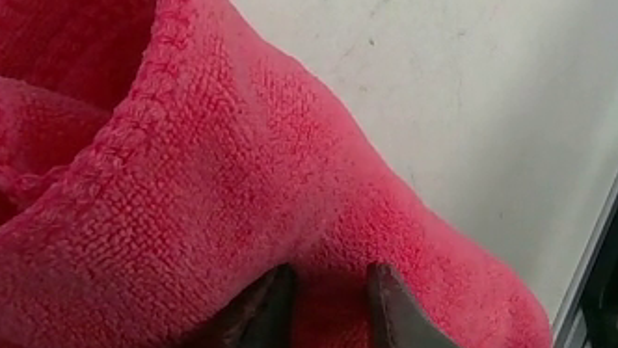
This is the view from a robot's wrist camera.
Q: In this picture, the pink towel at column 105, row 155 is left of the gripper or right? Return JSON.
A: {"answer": "left"}
